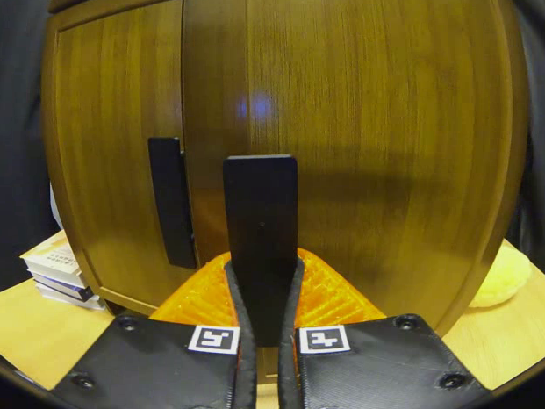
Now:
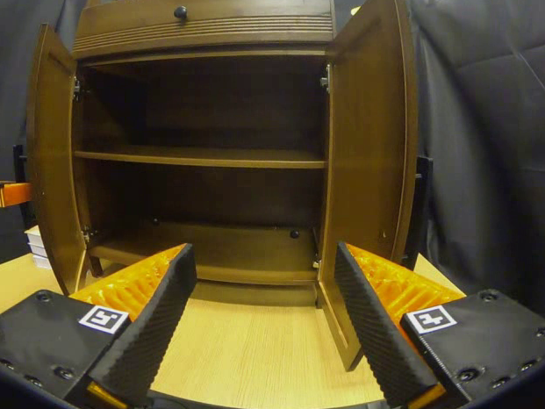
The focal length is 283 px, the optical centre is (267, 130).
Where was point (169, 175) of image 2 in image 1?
hidden
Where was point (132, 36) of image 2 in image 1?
out of view
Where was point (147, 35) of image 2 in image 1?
out of view
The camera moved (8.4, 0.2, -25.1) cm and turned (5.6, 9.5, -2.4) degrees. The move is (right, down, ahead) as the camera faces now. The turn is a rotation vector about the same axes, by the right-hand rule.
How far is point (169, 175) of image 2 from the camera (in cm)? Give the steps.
Match in image 1: hidden, so can't triangulate
Depth ≈ 90.5 cm
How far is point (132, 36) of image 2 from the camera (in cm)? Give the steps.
Match in image 1: out of view, so can't triangulate
Depth ≈ 48.3 cm
